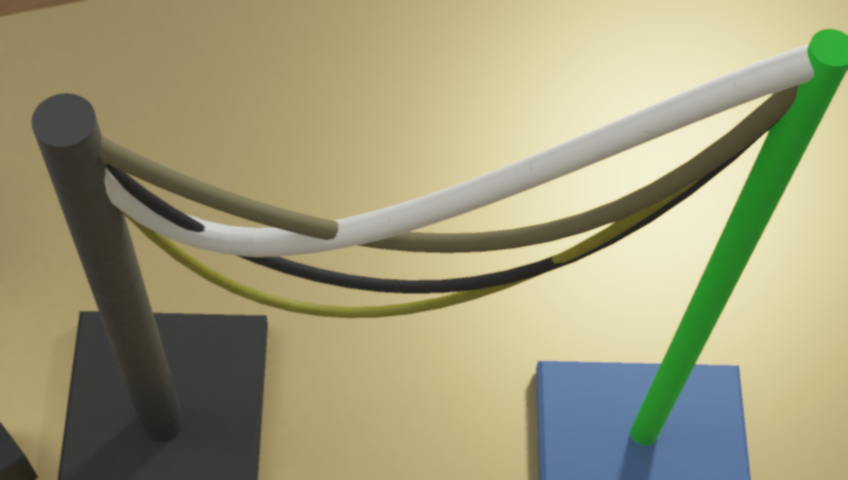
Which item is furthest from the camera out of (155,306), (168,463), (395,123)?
(395,123)

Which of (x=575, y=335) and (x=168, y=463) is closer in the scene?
(x=168, y=463)

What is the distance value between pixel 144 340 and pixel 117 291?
50 mm

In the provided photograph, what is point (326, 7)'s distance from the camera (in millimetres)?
838

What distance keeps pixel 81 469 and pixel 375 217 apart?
0.817 ft

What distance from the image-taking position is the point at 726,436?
2.322ft

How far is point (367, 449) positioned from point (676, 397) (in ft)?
0.513

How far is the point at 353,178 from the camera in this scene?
2.575ft

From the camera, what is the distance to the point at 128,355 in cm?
60.4

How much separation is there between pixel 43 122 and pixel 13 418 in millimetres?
290

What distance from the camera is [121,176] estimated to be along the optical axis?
493 millimetres

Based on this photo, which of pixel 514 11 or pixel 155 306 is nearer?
pixel 155 306

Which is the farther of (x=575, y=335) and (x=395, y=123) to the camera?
(x=395, y=123)

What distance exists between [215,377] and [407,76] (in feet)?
0.695

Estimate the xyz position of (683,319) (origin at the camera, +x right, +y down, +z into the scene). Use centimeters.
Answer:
(10.5, 3.2, 59.2)

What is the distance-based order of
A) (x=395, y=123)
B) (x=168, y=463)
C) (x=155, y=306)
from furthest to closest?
(x=395, y=123) > (x=155, y=306) > (x=168, y=463)

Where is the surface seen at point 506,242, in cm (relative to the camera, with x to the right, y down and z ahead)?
(3.0, 0.1, 53.0)

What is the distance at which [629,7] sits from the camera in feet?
2.777

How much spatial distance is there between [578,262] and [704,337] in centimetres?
17.9

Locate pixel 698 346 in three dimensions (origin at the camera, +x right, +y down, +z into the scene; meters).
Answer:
(0.113, 0.044, 0.601)

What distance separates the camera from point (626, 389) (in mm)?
717

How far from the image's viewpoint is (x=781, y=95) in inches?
17.58

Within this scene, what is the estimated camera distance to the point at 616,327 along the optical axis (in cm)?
75.0
